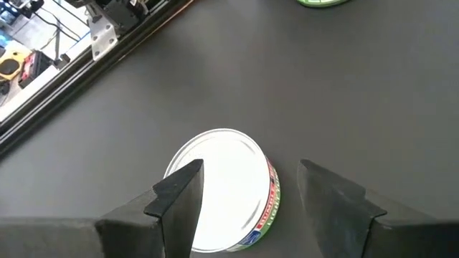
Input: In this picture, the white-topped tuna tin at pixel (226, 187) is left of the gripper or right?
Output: Left
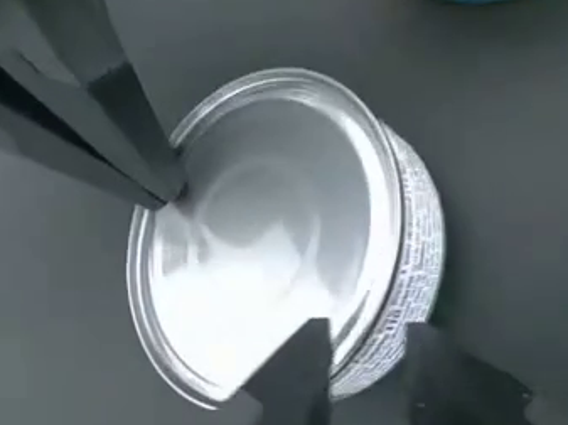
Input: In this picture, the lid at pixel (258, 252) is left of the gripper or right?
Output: Left
